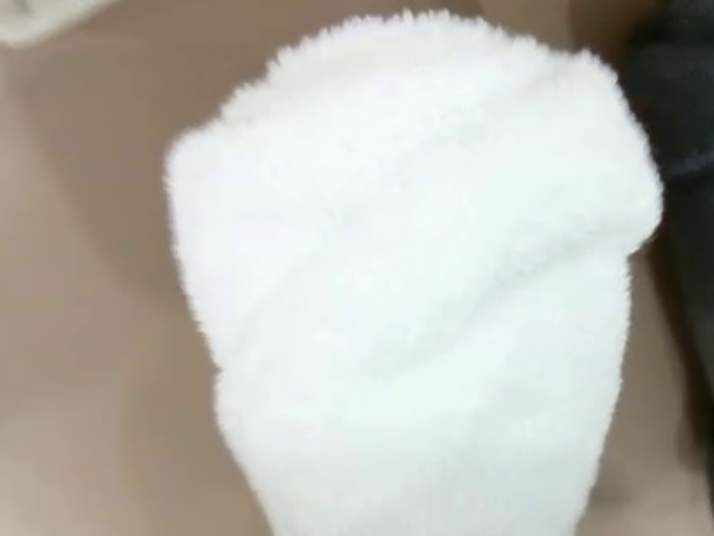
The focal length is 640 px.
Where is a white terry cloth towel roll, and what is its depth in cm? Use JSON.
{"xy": [412, 213], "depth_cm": 7.4}
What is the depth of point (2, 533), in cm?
20.1
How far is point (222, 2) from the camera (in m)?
0.157
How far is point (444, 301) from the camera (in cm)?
7.6
